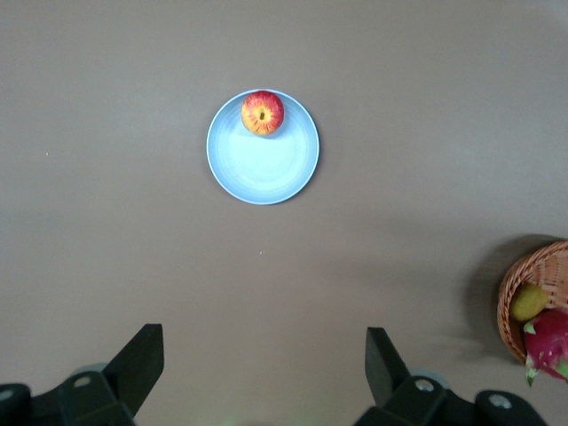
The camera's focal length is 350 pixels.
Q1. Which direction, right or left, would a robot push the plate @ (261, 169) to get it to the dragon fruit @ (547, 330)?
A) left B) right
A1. B

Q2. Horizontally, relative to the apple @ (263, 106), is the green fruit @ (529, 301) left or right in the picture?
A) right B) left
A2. A

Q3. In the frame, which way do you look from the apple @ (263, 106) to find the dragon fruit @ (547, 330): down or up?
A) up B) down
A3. B

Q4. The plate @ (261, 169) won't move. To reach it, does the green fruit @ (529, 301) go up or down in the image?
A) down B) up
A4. B

